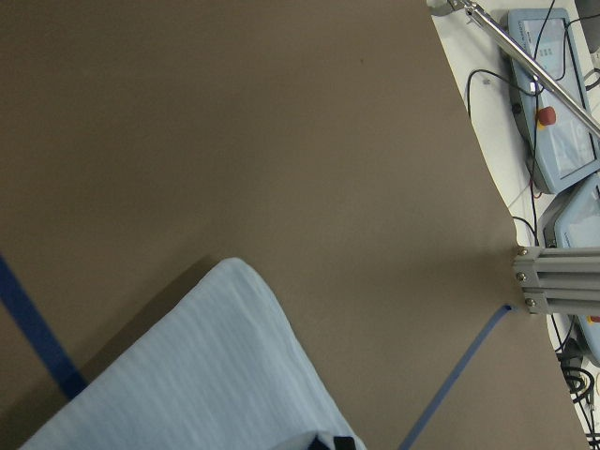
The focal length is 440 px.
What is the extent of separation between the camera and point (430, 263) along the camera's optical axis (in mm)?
385

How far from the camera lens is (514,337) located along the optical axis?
45.5cm

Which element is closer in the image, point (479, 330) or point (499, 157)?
point (479, 330)

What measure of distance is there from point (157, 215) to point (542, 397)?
464 millimetres

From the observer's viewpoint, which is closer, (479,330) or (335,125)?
(335,125)

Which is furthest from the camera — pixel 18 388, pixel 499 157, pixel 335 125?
pixel 499 157

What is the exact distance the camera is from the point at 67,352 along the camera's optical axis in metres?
0.212

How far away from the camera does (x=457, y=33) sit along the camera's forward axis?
0.631m

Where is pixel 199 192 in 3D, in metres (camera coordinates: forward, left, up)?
(0.261, 0.061, 0.021)

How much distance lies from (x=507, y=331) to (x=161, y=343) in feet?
1.183

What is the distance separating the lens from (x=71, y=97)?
224mm

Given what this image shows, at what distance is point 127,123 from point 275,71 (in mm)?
112

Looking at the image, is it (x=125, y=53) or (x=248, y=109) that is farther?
(x=248, y=109)

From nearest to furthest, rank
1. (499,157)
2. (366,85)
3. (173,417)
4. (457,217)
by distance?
1. (173,417)
2. (366,85)
3. (457,217)
4. (499,157)

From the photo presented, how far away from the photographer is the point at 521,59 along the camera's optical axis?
65.1 cm

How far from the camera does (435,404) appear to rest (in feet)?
1.222

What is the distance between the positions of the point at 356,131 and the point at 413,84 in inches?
3.59

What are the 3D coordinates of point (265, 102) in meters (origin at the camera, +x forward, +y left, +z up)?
(0.295, 0.023, 0.084)

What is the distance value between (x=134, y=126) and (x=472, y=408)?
1.220ft

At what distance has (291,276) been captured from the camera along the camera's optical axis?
295mm

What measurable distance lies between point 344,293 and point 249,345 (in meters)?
0.085

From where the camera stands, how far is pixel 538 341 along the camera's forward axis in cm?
48.4

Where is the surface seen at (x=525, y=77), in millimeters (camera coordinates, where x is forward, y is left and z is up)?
(676, -350, 234)
